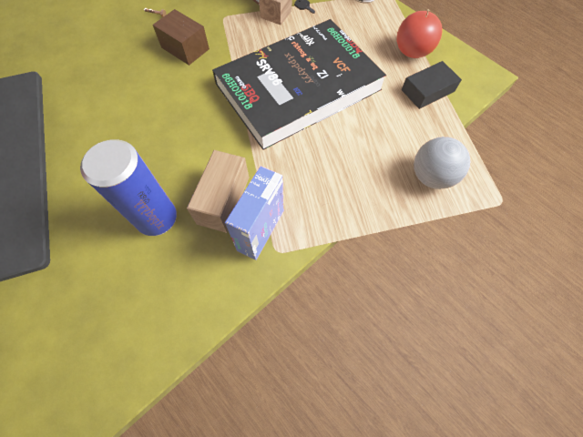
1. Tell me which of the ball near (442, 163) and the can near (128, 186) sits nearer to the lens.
The can
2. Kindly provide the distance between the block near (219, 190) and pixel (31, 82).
About 14.8 in
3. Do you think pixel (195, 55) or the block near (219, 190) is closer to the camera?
The block near (219, 190)
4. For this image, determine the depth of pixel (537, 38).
About 74.4 in
